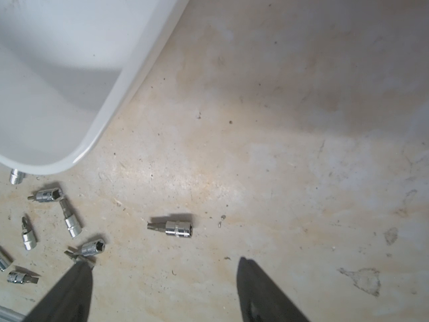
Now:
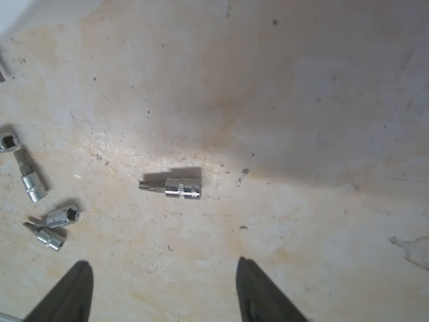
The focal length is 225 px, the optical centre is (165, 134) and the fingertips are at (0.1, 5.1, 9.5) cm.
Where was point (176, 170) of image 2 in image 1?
[173, 215]
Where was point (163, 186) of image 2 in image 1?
[164, 227]
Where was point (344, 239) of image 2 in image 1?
[304, 269]
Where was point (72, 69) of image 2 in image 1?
[99, 147]
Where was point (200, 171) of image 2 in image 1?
[191, 216]
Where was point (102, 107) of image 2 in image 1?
[120, 171]
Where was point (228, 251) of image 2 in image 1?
[218, 276]
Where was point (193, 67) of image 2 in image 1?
[179, 148]
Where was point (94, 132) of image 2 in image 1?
[115, 188]
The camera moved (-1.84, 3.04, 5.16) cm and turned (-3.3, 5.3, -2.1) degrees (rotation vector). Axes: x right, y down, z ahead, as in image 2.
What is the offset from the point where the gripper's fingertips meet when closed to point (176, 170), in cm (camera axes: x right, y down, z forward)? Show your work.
Match in image 1: (173, 215)
Lens distortion: small, but non-square pixels can throw off triangulation
Estimated depth ≈ 13.3 cm
Right of the camera = (x − centre x) × depth / focal length = (176 − 165) × 13.3 / 225 = 0.7 cm
Down from the camera = (y − centre y) × depth / focal length = (170 − 134) × 13.3 / 225 = 2.1 cm
Offset = (right, down, depth) − fingertips = (0.7, 2.1, 13.3) − (0.1, 5.1, 9.5) = (0.6, -3.0, 3.8) cm
Would closing now pinch that exact spot? no
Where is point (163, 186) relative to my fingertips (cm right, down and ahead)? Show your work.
Match in image 1: (164, 227)
Lens distortion: small, but non-square pixels can throw off triangulation
Estimated depth ≈ 13.1 cm
Right of the camera ≈ -0.1 cm
Down from the camera ≈ 2.8 cm
Offset = (right, down, depth) − fingertips = (-0.1, 2.8, 13.1) − (0.1, 5.1, 9.5) = (-0.2, -2.3, 3.6) cm
Would closing now pinch that exact spot? no
